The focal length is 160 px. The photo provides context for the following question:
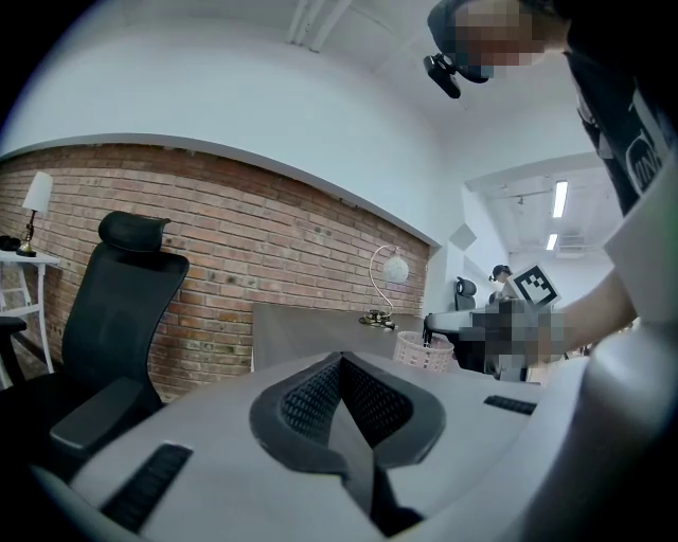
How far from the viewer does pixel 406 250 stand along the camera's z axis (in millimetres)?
1283

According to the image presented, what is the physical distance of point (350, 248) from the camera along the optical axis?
100.5 centimetres

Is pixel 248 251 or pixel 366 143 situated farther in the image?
pixel 366 143

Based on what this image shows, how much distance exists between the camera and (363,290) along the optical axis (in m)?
1.058

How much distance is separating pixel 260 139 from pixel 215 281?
717mm

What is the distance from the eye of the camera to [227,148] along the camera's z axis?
1.775ft

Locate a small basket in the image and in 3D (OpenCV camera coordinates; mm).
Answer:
(424, 350), at (107, 101, 175)

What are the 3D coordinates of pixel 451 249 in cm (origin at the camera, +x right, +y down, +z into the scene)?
(107.3, -20.4, 133.2)

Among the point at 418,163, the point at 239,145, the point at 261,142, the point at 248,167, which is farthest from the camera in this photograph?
the point at 418,163

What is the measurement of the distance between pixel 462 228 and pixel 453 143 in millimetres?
1195

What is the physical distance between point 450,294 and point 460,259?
1.379 feet

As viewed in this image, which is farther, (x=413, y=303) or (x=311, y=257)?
(x=413, y=303)

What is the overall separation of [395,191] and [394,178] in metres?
0.104

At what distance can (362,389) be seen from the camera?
8.4cm

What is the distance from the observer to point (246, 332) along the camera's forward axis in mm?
703

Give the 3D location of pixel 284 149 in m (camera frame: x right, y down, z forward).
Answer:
(-0.272, -0.602, 0.659)

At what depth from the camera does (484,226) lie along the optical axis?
7.545 ft

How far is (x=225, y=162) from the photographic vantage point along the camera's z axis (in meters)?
0.629
